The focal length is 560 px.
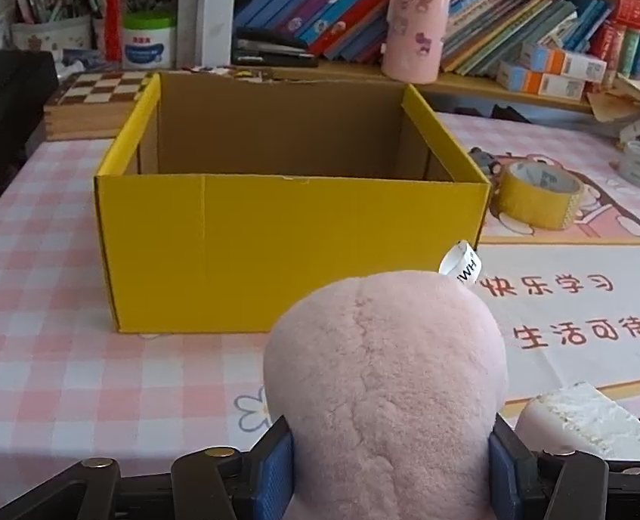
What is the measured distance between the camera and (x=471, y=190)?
33.0 cm

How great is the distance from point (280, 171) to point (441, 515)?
452 millimetres

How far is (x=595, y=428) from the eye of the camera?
0.598 feet

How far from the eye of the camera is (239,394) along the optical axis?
33.2 centimetres

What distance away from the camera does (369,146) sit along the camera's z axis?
52.7cm

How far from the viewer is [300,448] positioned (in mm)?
125

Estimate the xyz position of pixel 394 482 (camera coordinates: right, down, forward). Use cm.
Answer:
(1.5, 4.7, 11.3)

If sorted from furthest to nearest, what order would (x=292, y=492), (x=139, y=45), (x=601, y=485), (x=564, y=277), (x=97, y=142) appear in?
(x=139, y=45) > (x=97, y=142) > (x=564, y=277) > (x=292, y=492) > (x=601, y=485)

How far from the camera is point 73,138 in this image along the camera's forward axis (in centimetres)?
61.7

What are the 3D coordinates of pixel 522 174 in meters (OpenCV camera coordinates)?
(0.220, -0.096, 0.587)

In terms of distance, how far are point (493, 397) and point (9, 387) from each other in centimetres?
30.7

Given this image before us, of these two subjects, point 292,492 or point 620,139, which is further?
point 620,139

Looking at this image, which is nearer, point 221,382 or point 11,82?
point 221,382

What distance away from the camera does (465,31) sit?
83.5 cm

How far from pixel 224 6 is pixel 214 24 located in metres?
0.03

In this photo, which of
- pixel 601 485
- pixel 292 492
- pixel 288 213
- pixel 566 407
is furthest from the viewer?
pixel 288 213

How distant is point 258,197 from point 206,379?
0.12 metres

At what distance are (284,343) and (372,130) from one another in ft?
1.33

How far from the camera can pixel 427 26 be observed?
74.5 cm

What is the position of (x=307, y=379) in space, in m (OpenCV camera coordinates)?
(-0.003, 0.028, 0.130)

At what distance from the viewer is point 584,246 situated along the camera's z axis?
0.52 meters

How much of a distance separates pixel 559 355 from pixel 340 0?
635 mm

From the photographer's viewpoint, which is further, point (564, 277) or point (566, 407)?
point (564, 277)
